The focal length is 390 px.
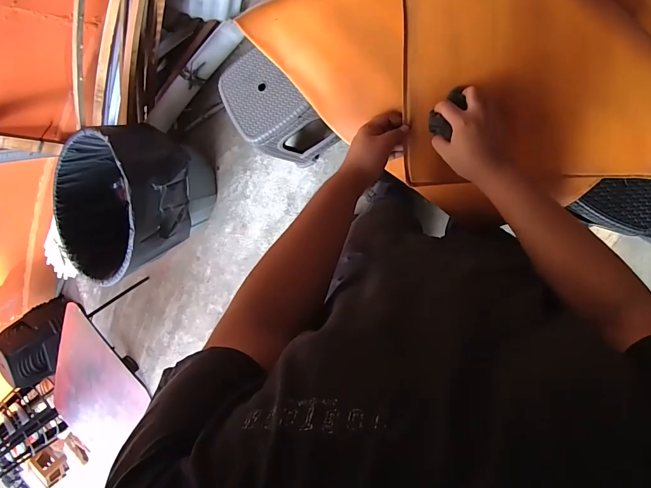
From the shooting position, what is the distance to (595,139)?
53.2cm

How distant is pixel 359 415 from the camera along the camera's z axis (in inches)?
8.28

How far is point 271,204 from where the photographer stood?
169.9 centimetres

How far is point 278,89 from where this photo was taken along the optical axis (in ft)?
3.50

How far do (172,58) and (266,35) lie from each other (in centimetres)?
121.1

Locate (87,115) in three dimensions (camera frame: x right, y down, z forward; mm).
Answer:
(-1169, -557, 1531)

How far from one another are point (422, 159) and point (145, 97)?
1.49 meters

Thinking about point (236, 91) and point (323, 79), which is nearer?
point (323, 79)

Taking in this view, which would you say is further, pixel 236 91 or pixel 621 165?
pixel 236 91

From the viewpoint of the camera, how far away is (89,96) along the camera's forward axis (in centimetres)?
147.5

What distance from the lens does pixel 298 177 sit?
1.64 m

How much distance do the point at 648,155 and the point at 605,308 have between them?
43.0cm

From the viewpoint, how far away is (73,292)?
8.030 feet

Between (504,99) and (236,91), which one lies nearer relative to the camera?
(504,99)

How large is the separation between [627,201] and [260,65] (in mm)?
1003

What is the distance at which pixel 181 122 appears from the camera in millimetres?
1698

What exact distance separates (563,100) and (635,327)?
402 mm

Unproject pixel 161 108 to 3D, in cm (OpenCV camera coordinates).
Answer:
(-76.4, -57.0, 156.7)

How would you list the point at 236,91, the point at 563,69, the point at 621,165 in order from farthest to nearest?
the point at 236,91, the point at 621,165, the point at 563,69

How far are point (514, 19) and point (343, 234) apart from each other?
1.429ft

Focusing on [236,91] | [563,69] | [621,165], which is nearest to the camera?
[563,69]

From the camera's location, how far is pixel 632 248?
129.1 cm

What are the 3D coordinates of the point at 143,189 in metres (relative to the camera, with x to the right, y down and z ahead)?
(-0.621, -0.166, 1.199)
